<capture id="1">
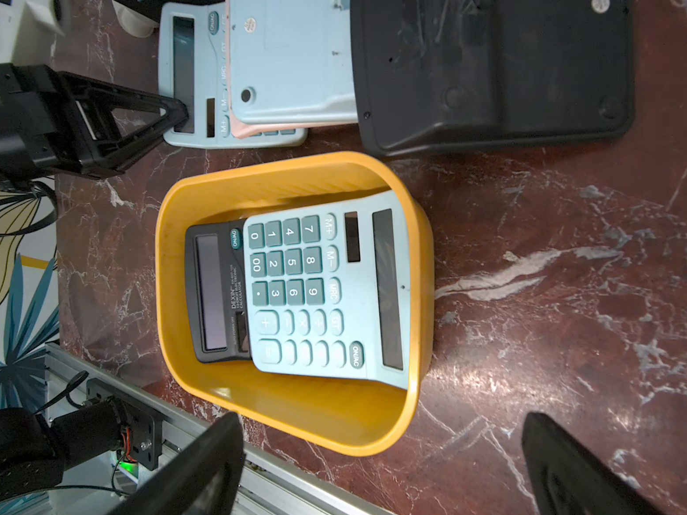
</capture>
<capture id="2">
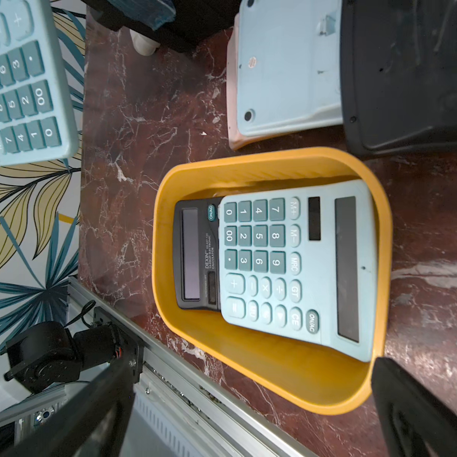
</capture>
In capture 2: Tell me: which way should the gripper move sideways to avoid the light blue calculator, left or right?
left

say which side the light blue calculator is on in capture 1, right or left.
left

